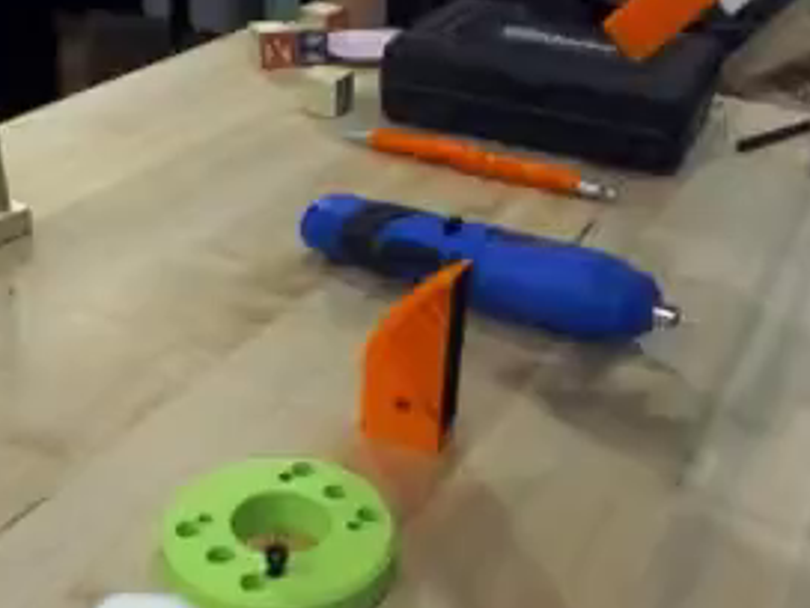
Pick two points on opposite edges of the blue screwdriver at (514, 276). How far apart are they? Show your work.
Real size ≈ 21.5 cm
Endpoints: (301, 223), (677, 317)
Size in the image = sqrt((677 - 301)^2 + (317 - 223)^2) = 388 px
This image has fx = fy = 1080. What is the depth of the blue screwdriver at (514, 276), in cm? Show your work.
Depth = focal length * real size / size in the image = 1080 * 21.5 / 388 = 59.8 cm
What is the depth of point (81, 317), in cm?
57.0
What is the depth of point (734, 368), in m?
0.565
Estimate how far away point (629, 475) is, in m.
0.483
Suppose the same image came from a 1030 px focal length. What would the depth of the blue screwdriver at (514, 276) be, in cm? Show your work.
Depth = focal length * real size / size in the image = 1030 * 21.5 / 388 = 57.1 cm
